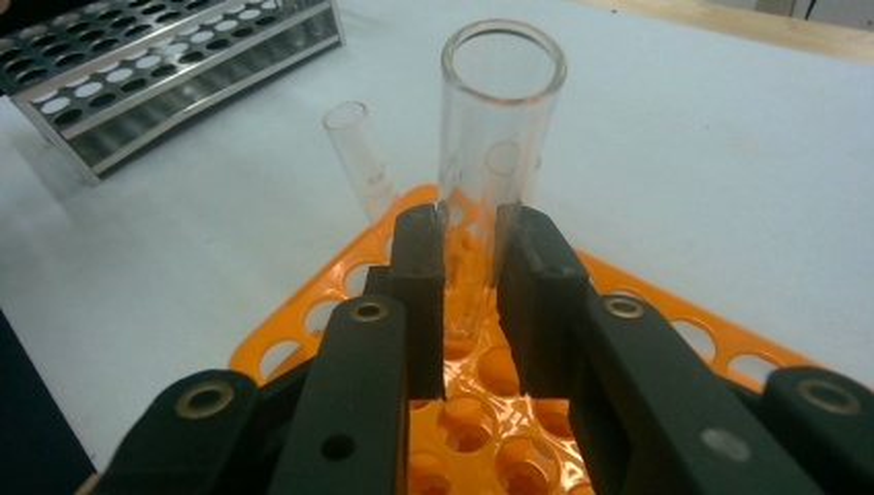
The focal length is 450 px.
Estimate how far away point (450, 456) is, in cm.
13.6
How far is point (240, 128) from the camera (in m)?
0.348
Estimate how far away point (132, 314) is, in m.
0.245
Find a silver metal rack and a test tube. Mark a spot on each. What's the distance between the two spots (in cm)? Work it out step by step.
Silver metal rack: at (128, 64), depth ≈ 32.1 cm
Test tube: at (347, 124), depth ≈ 14.0 cm
Gap in the image plane ≈ 21.6 cm
Depth gap = 32.1 − 14.0 = 18.1 cm
Distance = √(gap in the image plane² + depth gap²) = √(21.6² + 18.1²) = 28.2 cm
